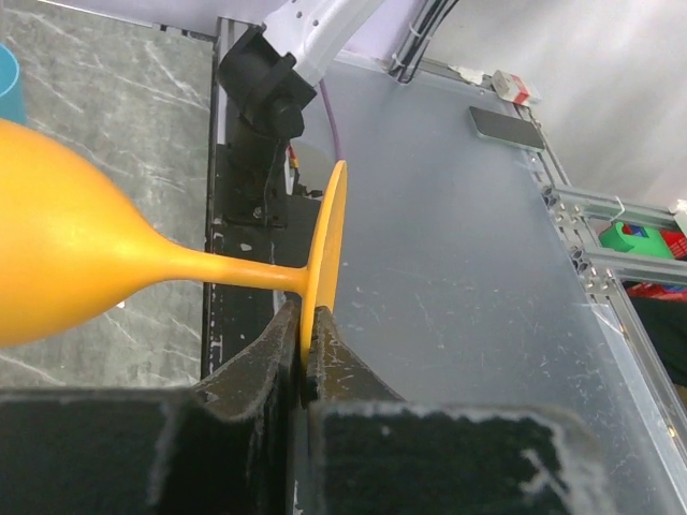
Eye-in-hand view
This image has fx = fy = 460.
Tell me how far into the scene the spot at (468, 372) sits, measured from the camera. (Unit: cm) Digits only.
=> 49.3
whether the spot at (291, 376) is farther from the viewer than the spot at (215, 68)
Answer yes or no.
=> No.
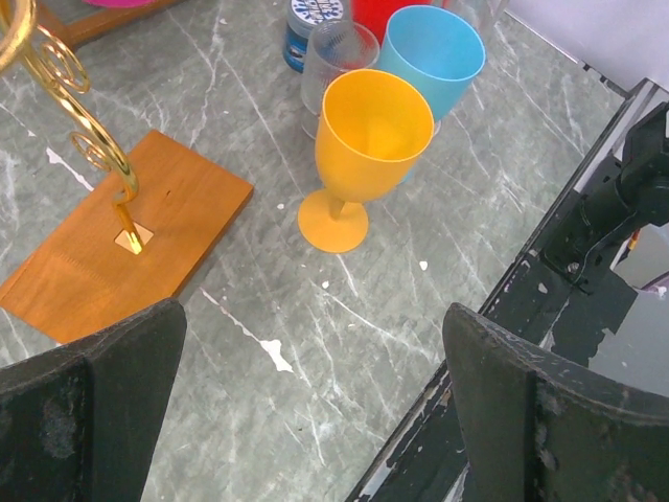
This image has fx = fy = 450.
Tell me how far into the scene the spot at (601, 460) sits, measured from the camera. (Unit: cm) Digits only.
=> 6.2
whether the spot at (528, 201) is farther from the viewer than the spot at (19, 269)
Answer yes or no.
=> Yes.
